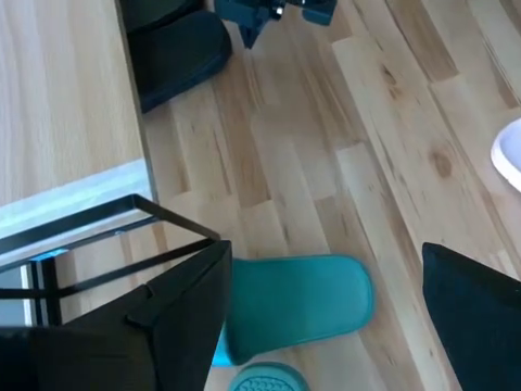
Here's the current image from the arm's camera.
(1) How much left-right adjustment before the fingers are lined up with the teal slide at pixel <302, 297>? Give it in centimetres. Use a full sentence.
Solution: Seen from the wrist camera, the teal slide at pixel <302, 297> is offset from the fingertips by 1.0 cm left.
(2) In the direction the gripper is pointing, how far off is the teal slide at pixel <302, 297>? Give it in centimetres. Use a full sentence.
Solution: The teal slide at pixel <302, 297> lies ahead of the gripper tips, along the gripper axis, by 20.6 cm.
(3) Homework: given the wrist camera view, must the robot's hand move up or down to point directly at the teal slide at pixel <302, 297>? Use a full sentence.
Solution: For pointing at the teal slide at pixel <302, 297>, the required shift in the wrist image is down.
